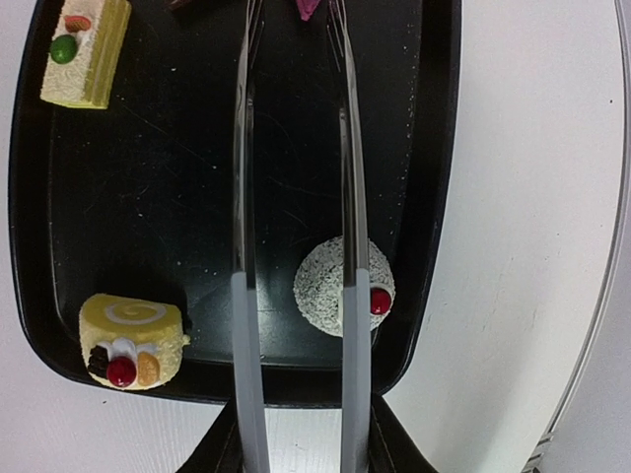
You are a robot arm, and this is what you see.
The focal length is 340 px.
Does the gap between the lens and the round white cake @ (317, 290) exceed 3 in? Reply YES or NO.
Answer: YES
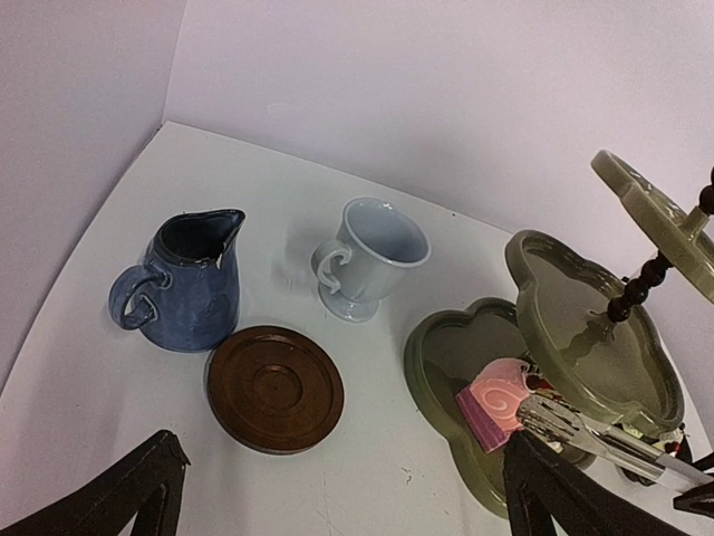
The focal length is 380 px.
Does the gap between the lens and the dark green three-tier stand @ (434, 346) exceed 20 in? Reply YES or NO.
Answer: NO
